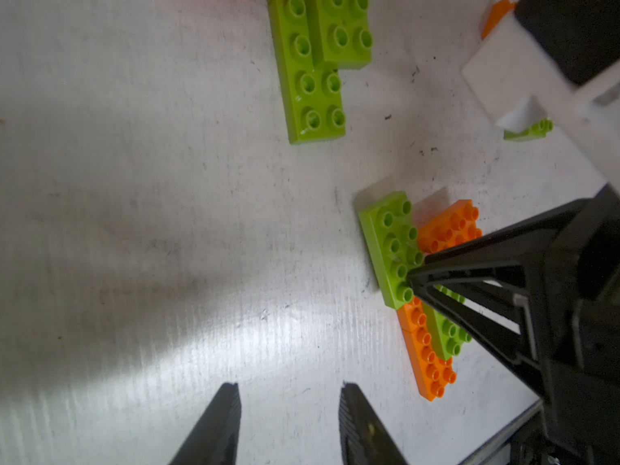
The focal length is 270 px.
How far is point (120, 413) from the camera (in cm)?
12.1
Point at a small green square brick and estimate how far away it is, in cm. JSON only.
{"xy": [385, 221], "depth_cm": 16.3}
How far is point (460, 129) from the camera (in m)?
0.214
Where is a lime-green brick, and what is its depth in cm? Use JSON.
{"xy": [309, 80], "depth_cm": 13.6}
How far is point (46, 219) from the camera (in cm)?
10.3
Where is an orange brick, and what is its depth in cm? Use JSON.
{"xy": [434, 373], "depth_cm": 20.4}
